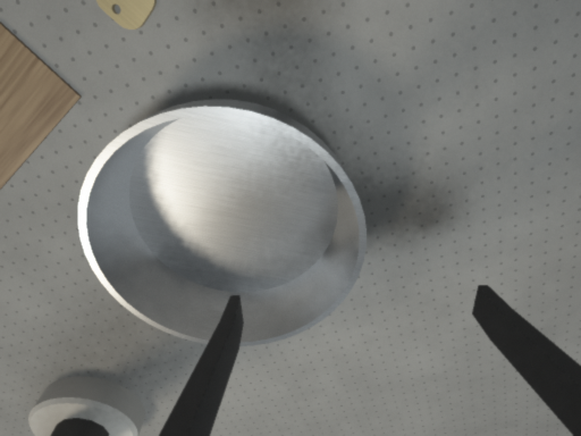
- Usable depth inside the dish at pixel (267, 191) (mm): 38 millimetres
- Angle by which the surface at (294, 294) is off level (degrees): 76°
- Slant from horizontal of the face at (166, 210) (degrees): 0°
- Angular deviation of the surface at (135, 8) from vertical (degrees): 90°
